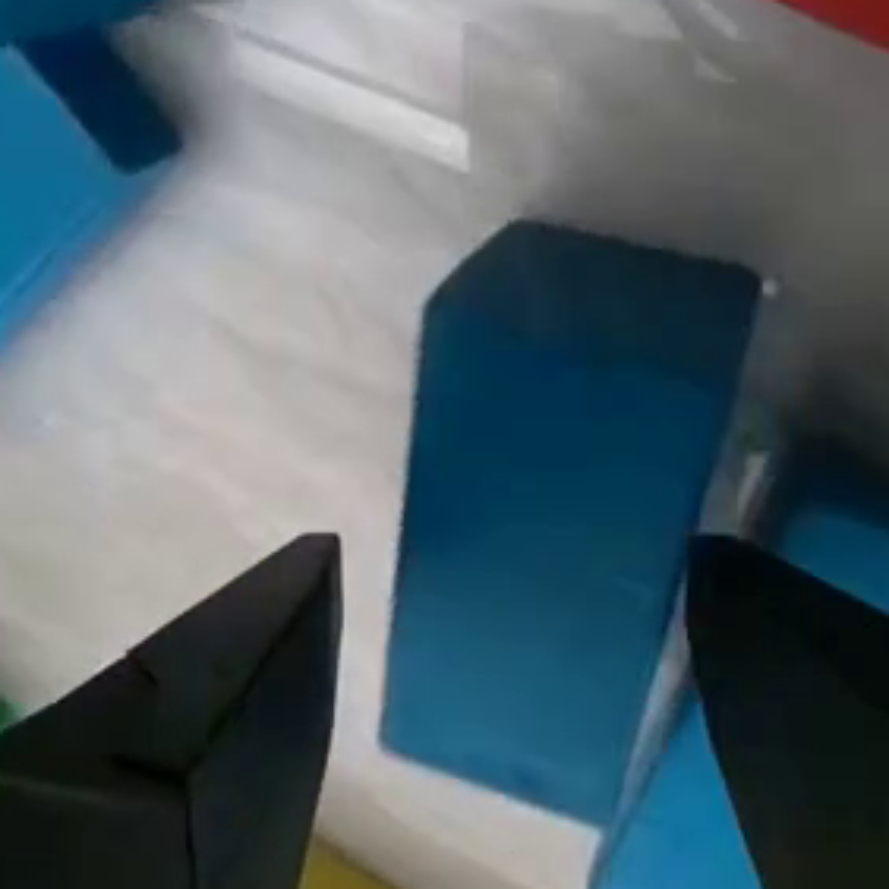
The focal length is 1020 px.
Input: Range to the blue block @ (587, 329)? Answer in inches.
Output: 3.7
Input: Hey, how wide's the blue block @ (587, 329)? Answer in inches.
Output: 1.1
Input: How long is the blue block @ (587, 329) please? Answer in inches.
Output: 2.4
